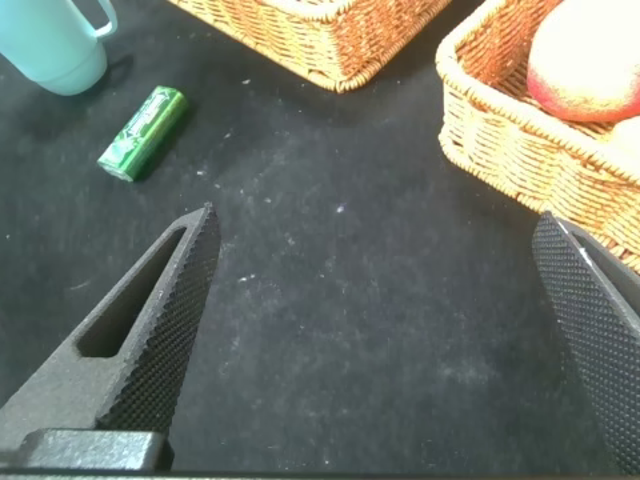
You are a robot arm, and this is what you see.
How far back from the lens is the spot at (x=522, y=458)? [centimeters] Maybe 19.0 cm.
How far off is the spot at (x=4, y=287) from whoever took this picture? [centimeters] Estimated at 32.3 cm.
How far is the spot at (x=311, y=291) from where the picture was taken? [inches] Somewhere near 10.2 in.
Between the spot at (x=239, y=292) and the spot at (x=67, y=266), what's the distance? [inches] Straight line: 5.5 in.
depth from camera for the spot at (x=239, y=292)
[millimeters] About 272 mm.
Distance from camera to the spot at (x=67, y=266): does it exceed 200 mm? Yep
